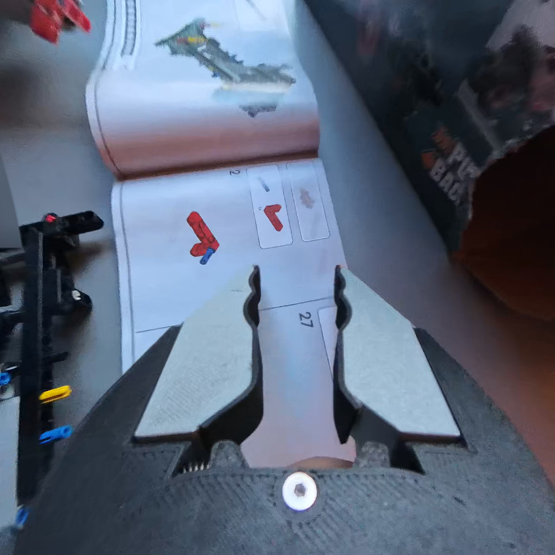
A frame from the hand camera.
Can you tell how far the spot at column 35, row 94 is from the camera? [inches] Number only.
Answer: 8.5
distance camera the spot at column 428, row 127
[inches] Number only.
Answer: 6.1
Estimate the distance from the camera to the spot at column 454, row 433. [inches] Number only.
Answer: 2.3
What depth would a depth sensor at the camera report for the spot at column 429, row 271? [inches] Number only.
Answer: 6.5
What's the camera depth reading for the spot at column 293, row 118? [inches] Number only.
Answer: 6.8
